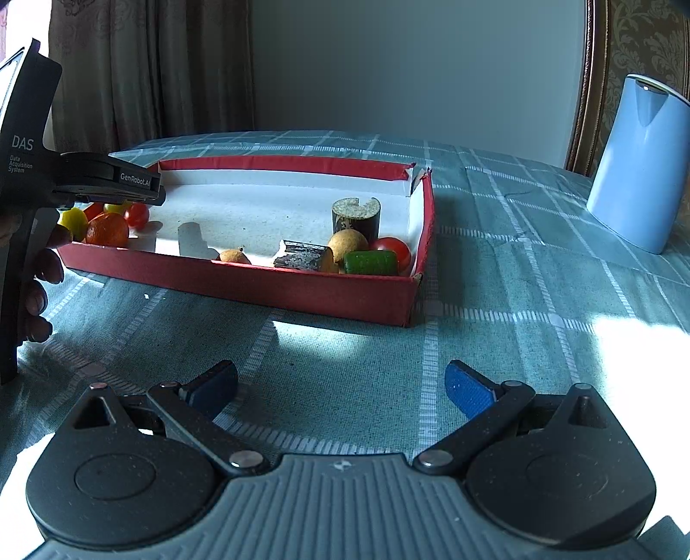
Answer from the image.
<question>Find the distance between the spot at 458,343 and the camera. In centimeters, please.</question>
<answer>It's 17.2 centimeters away.</answer>
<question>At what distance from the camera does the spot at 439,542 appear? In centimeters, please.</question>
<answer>3.6 centimeters, roughly.</answer>
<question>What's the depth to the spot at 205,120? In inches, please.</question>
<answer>Approximately 40.7 inches.</answer>
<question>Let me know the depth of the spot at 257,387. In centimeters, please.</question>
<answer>The spot at 257,387 sits about 14.8 centimeters away.</answer>
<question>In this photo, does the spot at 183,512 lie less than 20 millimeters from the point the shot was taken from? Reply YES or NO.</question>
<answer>NO</answer>
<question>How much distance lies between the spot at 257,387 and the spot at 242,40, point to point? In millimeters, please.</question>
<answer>Roughly 1383 millimeters in a straight line.</answer>
